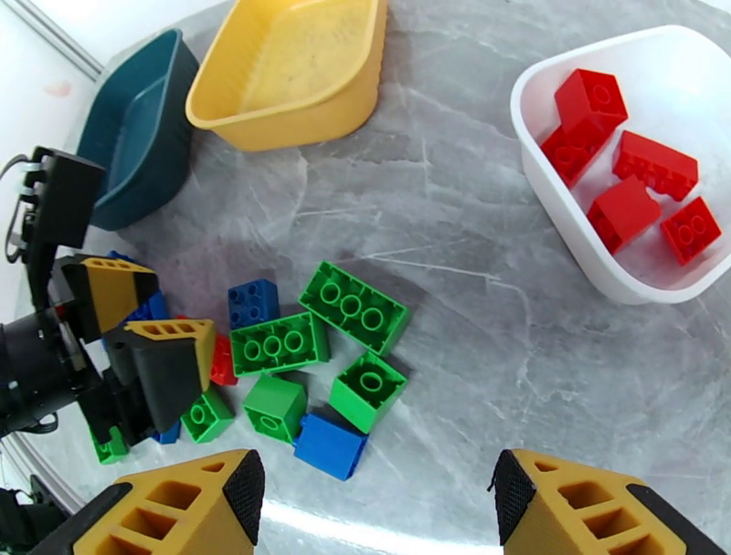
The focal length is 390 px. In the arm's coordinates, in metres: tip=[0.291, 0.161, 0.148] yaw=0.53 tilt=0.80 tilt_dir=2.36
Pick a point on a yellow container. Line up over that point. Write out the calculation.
Yellow container: at (288, 76)
Going straight down, the gripper lands at: (440, 424)
Gap right in the image ≈ -0.120 m
Gap up in the image ≈ 0.303 m
Image right, in the arm's axes = (cos(yaw), sin(yaw)) = (cos(0.53), sin(0.53)) = (0.863, 0.506)
Image up, in the arm's axes = (-sin(yaw), cos(yaw)) = (-0.506, 0.863)
Move = gap right * image right + gap up * image up = -0.120 * (0.863, 0.506) + 0.303 * (-0.506, 0.863) = (-0.257, 0.201) m
Goal = tip + move = (0.291, 0.161) + (-0.257, 0.201) = (0.034, 0.362) m
Distance to move = sqrt((-0.257)^2 + 0.201^2) = 0.326 m
Lined up before the move (within 0.02 m)? 0.326 >= 0.02, so no
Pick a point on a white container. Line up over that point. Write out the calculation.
White container: at (658, 81)
Going straight down, the gripper lands at: (440, 424)
Gap right in the image ≈ 0.218 m
Gap up in the image ≈ 0.243 m
Image right, in the arm's axes = (cos(yaw), sin(yaw)) = (cos(0.53), sin(0.53)) = (0.863, 0.506)
Image up, in the arm's axes = (-sin(yaw), cos(yaw)) = (-0.506, 0.863)
Move = gap right * image right + gap up * image up = 0.218 * (0.863, 0.506) + 0.243 * (-0.506, 0.863) = (0.065, 0.320) m
Goal = tip + move = (0.291, 0.161) + (0.065, 0.320) = (0.356, 0.481) m
Distance to move = sqrt(0.065^2 + 0.320^2) = 0.327 m
Lined up before the move (within 0.02 m)? 0.327 >= 0.02, so no
